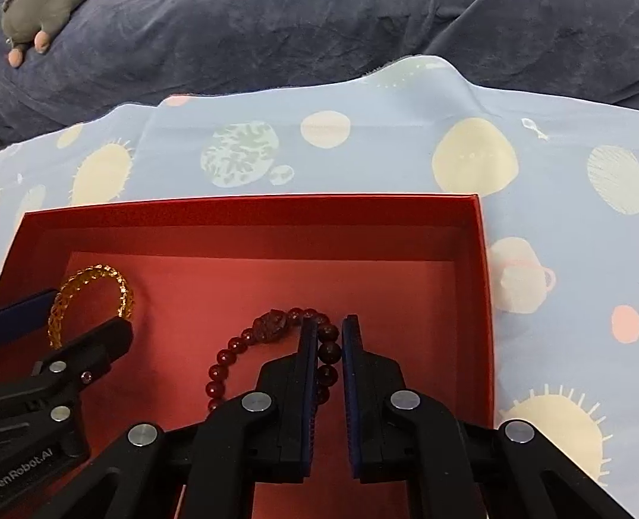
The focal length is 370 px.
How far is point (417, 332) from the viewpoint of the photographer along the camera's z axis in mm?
147

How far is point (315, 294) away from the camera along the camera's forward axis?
16.3 cm

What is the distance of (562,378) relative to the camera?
125mm

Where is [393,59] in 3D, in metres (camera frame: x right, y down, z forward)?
(0.131, -0.355, 0.577)

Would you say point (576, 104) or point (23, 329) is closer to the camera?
point (23, 329)

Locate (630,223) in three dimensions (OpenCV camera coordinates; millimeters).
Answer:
(166, -16, 144)

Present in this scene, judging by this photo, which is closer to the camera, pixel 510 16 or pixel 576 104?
pixel 576 104

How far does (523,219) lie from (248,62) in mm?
609

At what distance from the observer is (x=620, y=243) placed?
0.142m

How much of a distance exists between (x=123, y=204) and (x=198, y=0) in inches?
23.25

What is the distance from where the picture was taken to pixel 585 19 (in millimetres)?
399

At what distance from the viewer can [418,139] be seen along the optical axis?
189 mm

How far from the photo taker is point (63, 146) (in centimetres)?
27.5

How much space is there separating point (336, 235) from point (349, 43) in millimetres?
546

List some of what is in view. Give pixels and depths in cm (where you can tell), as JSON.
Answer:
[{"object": "dark red bead bracelet", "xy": [268, 333]}, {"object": "red open box", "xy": [245, 211], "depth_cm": 14.1}]

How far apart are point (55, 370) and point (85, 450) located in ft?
0.101

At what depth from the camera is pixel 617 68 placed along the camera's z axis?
442mm

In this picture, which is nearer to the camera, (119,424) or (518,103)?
(119,424)
